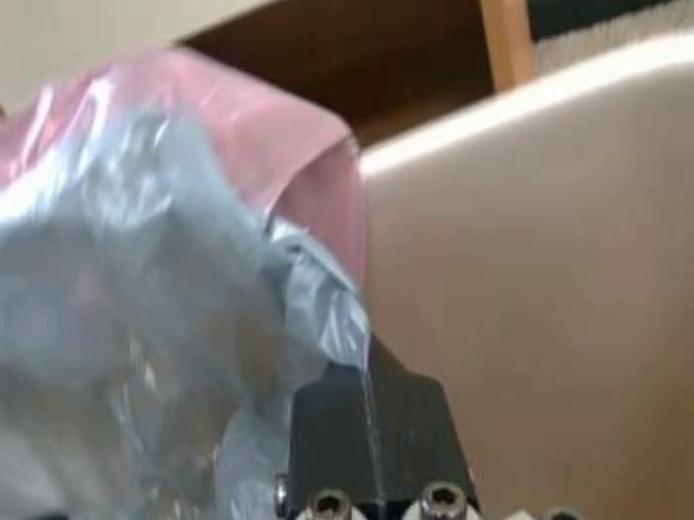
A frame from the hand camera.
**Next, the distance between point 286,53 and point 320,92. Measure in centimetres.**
6.0 centimetres.

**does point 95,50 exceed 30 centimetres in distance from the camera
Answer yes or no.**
Yes.

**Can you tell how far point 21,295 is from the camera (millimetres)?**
149 millimetres.

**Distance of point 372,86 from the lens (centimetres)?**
69.5 centimetres.

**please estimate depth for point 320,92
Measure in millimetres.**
734 millimetres.

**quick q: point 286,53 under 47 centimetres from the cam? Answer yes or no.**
No.

